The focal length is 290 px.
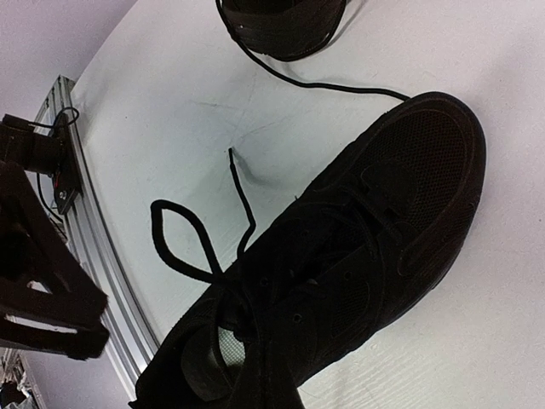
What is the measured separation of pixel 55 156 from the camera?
38.0cm

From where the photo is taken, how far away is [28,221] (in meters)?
0.094

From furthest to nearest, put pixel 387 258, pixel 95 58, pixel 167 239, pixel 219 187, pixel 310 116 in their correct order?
1. pixel 95 58
2. pixel 167 239
3. pixel 219 187
4. pixel 310 116
5. pixel 387 258

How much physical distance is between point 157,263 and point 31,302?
0.221 metres

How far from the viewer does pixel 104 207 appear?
354 millimetres

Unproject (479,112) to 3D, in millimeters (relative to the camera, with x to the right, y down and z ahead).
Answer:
(160, -69, 173)

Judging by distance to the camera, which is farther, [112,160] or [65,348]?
[112,160]

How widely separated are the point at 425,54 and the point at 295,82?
11.5cm

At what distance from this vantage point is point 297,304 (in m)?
0.122

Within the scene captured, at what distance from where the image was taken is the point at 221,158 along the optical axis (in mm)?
271

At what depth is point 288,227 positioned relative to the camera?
0.151 m

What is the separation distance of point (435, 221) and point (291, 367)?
10.0cm

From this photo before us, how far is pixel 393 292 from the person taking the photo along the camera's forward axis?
0.137m

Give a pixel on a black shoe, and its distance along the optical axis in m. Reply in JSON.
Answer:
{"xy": [383, 221], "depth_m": 0.129}

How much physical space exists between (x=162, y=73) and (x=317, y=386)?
380 mm

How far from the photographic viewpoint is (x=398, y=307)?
0.145 meters

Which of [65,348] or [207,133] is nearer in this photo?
[65,348]

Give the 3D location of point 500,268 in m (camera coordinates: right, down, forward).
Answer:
(0.163, 0.045, 0.156)
